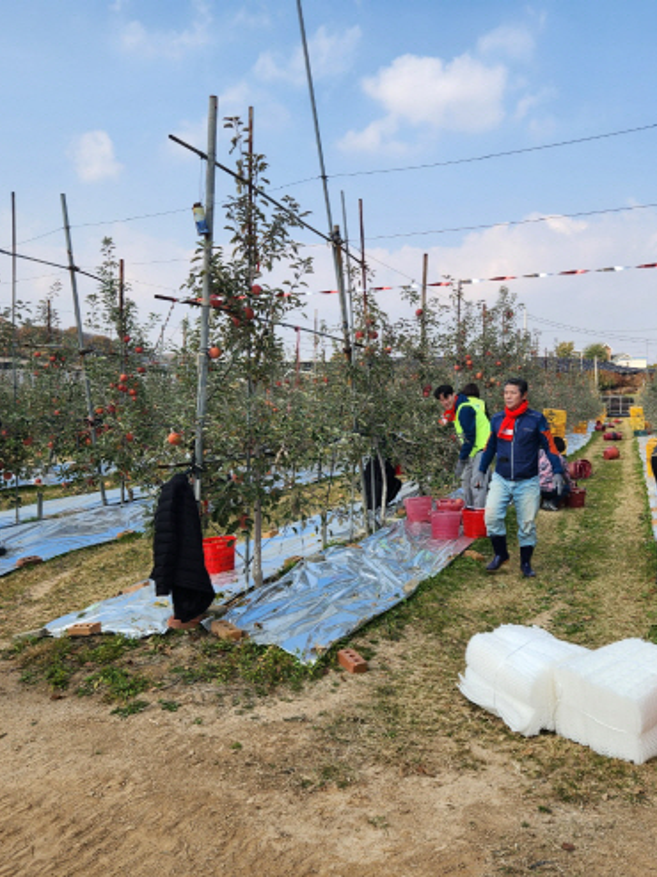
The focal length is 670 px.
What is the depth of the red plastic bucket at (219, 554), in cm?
593.4
